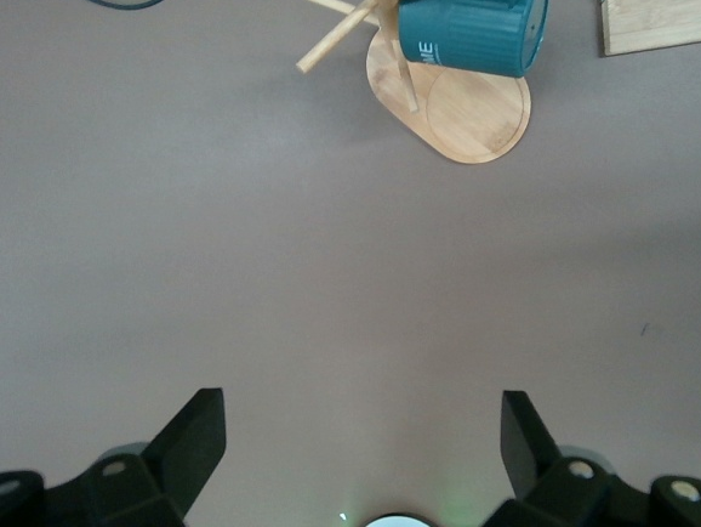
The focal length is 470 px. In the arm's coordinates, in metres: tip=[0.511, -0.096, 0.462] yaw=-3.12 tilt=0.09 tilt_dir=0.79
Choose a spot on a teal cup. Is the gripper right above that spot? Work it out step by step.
Teal cup: pixel (473, 11)
Where the gripper would land: (407, 233)
Error right in the picture ≈ 0.059 m
Error up in the picture ≈ 0.195 m
Picture right, in the arm's axes = (cos(yaw), sin(yaw)) = (cos(-3.12), sin(-3.12)) = (-1.000, -0.022)
Picture up, in the arm's axes = (-sin(yaw), cos(yaw)) = (0.022, -1.000)
Move = error right × picture right + error up × picture up = 0.059 × (-1.000, -0.022) + 0.195 × (0.022, -1.000) = (-0.055, -0.196) m
Target = tip + move = (0.511, -0.096) + (-0.055, -0.196) = (0.456, -0.292) m
Distance to move = √((-0.055)² + (-0.196)²) = 0.204 m
Lined up (within 0.02 m)? 0.204 ≥ 0.02, so no
